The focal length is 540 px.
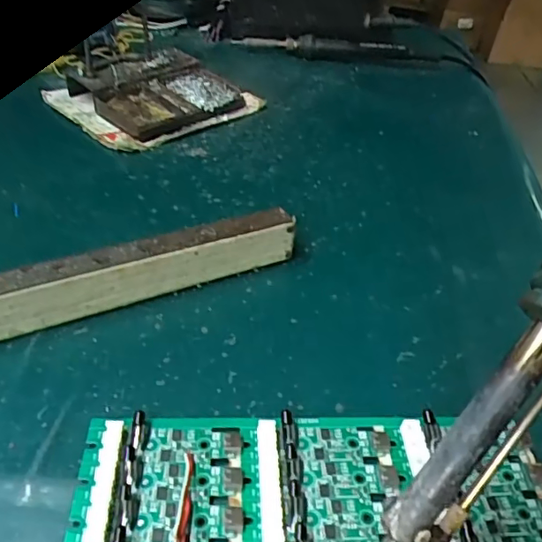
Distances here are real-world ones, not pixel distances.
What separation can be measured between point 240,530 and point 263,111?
0.36 meters

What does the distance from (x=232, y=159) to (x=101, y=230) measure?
0.405 feet

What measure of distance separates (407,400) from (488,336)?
0.223 feet

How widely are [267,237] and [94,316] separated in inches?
4.02

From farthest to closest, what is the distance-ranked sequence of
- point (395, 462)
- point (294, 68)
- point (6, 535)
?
1. point (294, 68)
2. point (395, 462)
3. point (6, 535)

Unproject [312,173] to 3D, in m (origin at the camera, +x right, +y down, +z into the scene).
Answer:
(0.031, -0.073, 0.408)

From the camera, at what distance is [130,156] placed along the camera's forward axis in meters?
0.40

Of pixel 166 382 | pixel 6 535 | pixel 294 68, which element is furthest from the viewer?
pixel 294 68

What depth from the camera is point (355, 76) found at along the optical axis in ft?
1.82

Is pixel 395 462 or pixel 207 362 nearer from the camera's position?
pixel 395 462

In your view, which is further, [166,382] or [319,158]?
[319,158]

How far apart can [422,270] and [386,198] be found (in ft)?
0.27

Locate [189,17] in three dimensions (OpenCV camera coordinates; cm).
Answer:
(-9.1, -28.4, 61.0)

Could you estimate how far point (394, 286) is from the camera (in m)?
0.32

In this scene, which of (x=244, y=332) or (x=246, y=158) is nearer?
(x=244, y=332)

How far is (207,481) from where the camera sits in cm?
21.6

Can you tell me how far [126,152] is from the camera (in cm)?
40.4

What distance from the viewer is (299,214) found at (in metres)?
0.37

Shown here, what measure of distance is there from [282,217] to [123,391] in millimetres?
130

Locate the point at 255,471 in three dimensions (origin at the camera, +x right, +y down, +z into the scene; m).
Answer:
(-0.006, 0.081, 0.221)

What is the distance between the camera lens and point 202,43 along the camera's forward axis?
59.7 cm

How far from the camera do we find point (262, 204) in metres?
0.37

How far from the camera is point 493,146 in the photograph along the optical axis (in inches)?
18.47
